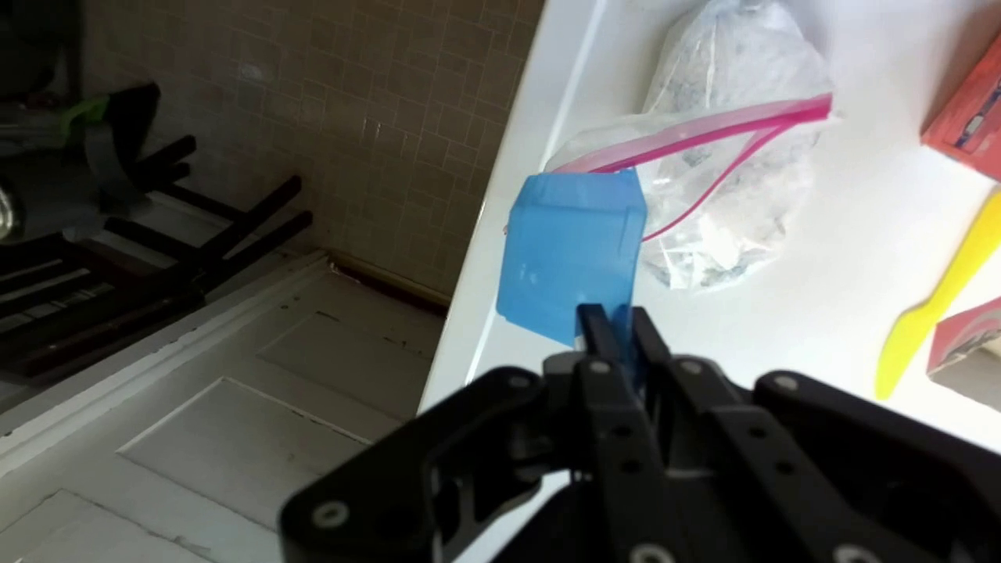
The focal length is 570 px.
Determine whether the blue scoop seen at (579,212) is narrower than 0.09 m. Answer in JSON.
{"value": true}
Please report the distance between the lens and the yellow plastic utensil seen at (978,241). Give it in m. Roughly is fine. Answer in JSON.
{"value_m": 0.40}
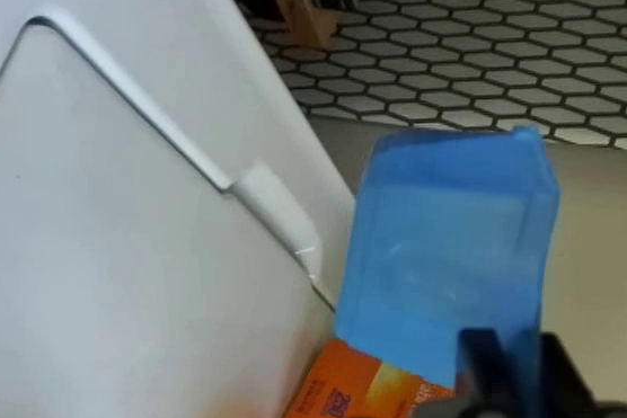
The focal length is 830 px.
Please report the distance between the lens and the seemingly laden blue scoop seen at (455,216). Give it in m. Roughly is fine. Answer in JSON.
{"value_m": 0.18}
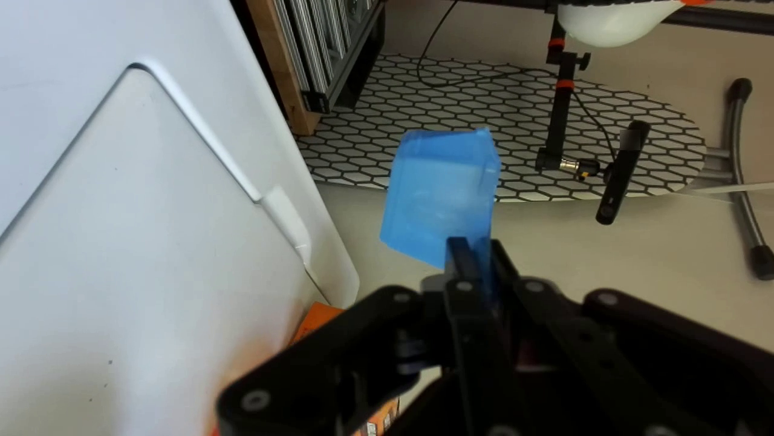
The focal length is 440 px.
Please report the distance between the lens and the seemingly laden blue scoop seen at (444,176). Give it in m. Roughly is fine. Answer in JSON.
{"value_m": 0.17}
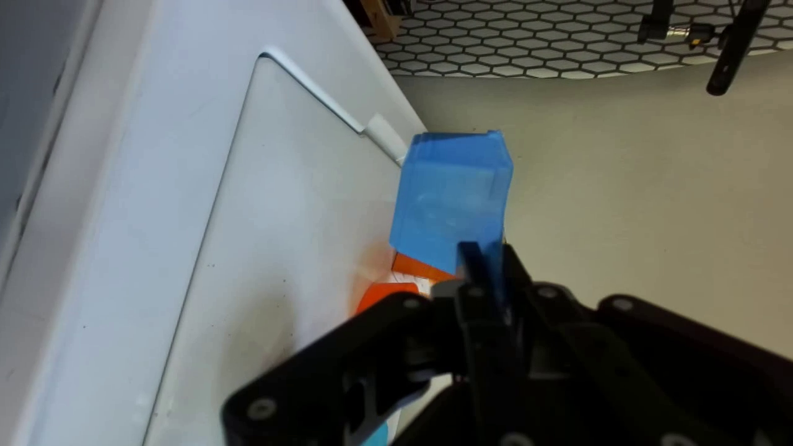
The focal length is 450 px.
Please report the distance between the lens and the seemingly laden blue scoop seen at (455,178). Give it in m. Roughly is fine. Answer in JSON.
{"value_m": 0.18}
